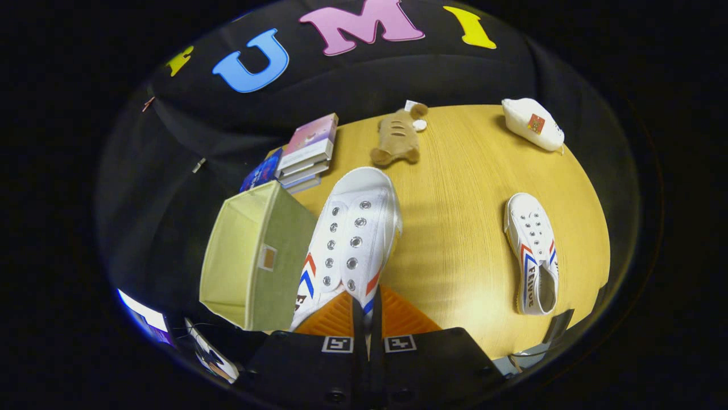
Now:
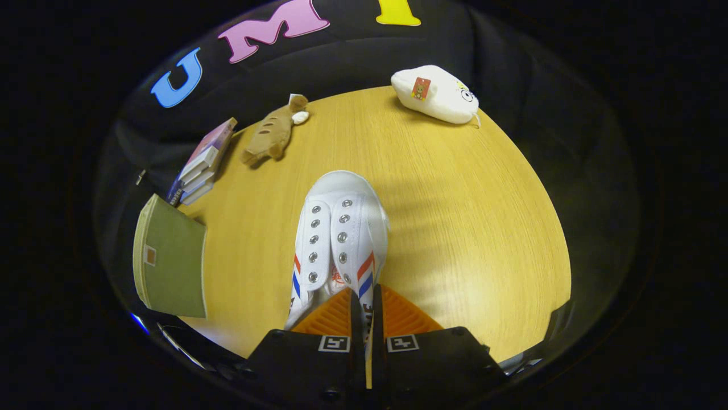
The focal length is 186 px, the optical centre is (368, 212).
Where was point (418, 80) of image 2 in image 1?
[534, 116]
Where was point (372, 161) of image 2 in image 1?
[506, 176]
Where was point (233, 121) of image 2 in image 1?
[335, 117]
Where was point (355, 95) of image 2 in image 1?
[457, 111]
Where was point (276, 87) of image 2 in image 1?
[378, 90]
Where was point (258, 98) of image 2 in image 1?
[357, 98]
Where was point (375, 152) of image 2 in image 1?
[505, 169]
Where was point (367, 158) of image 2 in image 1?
[502, 173]
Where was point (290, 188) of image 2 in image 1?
[441, 191]
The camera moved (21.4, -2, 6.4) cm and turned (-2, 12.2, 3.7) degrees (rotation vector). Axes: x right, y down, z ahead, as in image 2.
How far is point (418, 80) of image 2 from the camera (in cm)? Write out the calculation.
Match in image 1: (534, 116)
Lens distortion: too large to triangulate
Estimated depth ≈ 22.7 cm
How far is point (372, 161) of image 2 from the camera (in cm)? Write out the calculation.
Match in image 1: (506, 176)
Lens distortion: too large to triangulate
Estimated depth ≈ 30.9 cm
